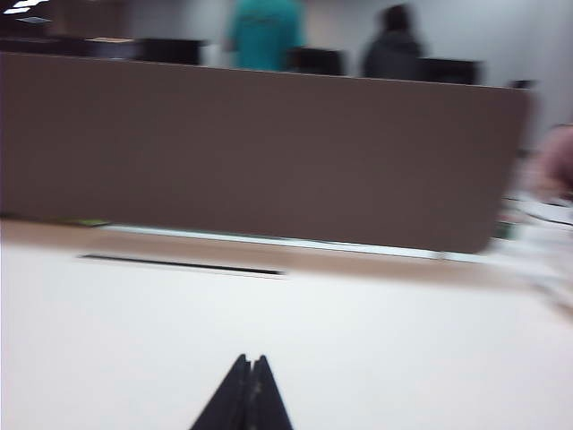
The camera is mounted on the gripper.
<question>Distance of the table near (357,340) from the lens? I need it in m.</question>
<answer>0.54 m</answer>
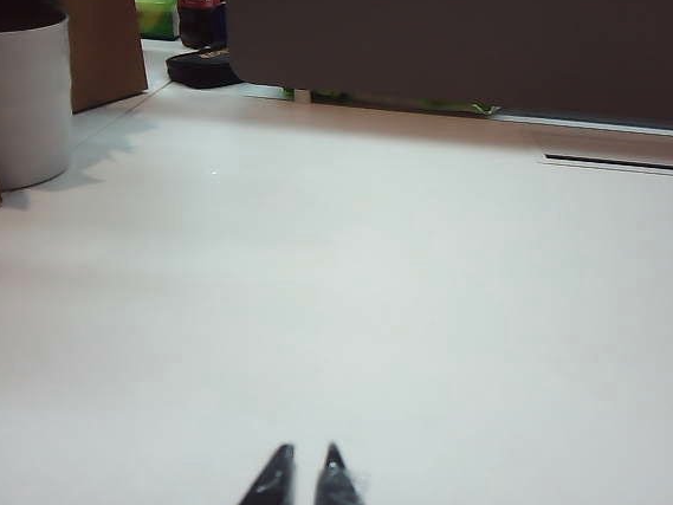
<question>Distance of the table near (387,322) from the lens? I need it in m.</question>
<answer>0.36 m</answer>
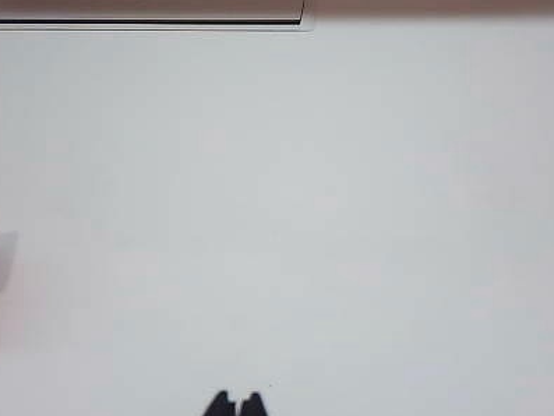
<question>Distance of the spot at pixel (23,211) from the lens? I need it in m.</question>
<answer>0.38 m</answer>
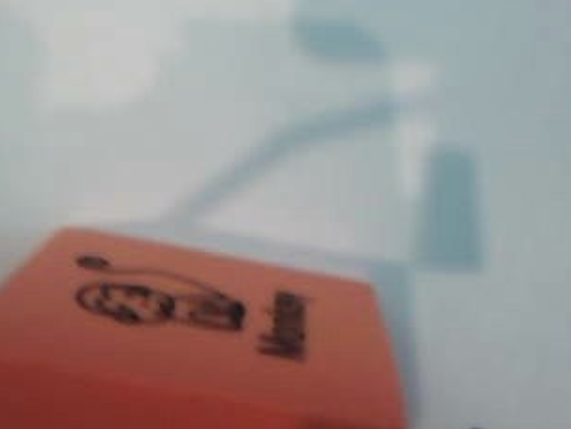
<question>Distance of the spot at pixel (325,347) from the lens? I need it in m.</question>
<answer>0.10 m</answer>
